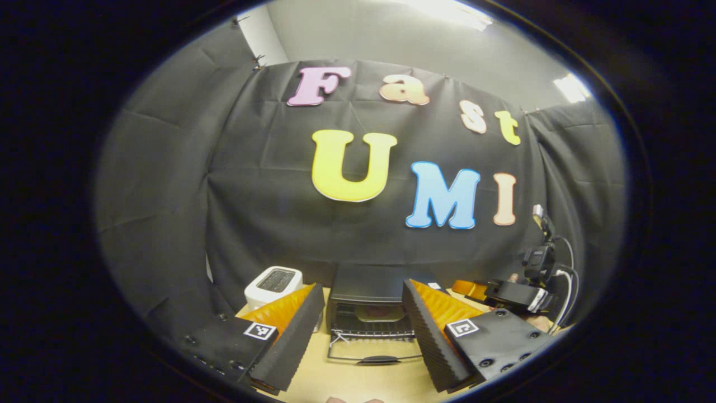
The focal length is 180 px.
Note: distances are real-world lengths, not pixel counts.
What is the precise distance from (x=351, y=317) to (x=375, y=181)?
0.572 meters

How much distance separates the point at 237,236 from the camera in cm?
65.9

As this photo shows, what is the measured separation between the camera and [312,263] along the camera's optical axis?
70.4cm

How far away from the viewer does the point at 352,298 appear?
0.388m

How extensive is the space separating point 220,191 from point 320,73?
0.847 m

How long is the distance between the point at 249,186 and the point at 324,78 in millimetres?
734

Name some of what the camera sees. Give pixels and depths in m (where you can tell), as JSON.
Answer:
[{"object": "electric oven", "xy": [372, 288], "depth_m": 0.443}, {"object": "clear glass door", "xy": [373, 352]}, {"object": "thin metal wire rack", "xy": [366, 329]}, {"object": "toaster", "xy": [273, 284], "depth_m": 0.439}, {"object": "booth wall", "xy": [168, 185]}]

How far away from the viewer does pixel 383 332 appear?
0.405 metres

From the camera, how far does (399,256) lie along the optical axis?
717mm

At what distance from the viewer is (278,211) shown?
0.678 metres

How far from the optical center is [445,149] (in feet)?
2.356

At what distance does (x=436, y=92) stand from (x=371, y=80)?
0.349 meters

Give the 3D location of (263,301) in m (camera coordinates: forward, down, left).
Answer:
(0.353, 0.286, 0.249)

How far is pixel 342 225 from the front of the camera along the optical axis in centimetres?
71.0

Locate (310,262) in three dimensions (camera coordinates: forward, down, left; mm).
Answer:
(703, 280, 208)
